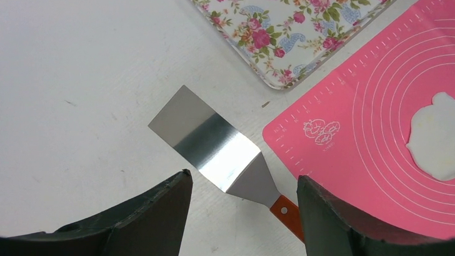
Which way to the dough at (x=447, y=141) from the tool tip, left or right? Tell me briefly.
Right, no doubt.
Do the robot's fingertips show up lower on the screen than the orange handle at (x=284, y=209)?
No.
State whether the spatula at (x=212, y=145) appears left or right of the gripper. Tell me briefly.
Left for the spatula at (x=212, y=145).
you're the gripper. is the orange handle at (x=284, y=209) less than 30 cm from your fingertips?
yes
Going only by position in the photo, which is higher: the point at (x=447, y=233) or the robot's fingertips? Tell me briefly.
The robot's fingertips are higher in the photo.
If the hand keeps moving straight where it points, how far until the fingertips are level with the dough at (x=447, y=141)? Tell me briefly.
14.2 cm.
